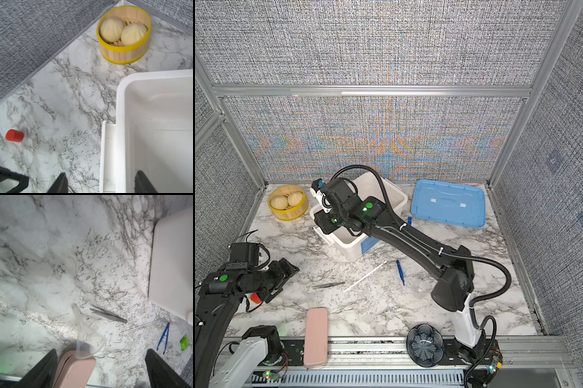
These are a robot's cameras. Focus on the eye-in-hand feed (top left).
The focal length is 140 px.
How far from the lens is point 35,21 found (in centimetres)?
47.7

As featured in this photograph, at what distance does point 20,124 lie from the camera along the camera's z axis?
435 millimetres

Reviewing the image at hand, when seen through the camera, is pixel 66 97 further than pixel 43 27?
No

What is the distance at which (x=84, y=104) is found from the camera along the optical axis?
0.418 metres

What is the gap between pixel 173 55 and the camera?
42.2cm

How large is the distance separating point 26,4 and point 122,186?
0.505 m

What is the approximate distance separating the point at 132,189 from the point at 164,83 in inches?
6.29

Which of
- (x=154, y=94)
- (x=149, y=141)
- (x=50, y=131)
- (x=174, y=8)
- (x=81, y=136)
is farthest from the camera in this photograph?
(x=174, y=8)

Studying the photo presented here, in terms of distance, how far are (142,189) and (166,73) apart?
18.0 cm

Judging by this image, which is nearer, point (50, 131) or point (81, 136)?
point (81, 136)

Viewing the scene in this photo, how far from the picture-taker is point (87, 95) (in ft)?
1.401

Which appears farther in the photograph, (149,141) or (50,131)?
(50,131)

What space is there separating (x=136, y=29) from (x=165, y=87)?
0.227 meters

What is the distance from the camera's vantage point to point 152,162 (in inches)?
12.63

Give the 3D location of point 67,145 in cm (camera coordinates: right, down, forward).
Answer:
(-7.8, 12.6, 37.8)

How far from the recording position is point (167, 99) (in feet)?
0.869

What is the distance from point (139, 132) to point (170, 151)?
7.8 centimetres

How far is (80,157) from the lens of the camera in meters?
0.359

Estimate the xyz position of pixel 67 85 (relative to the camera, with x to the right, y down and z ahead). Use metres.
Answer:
(-0.096, -0.033, 0.457)

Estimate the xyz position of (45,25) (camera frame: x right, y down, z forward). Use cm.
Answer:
(-18.0, -23.3, 50.4)

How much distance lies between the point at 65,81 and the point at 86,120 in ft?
0.494

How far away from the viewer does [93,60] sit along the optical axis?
474 millimetres

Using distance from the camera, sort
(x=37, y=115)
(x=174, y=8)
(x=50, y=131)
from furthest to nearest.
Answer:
(x=174, y=8), (x=37, y=115), (x=50, y=131)
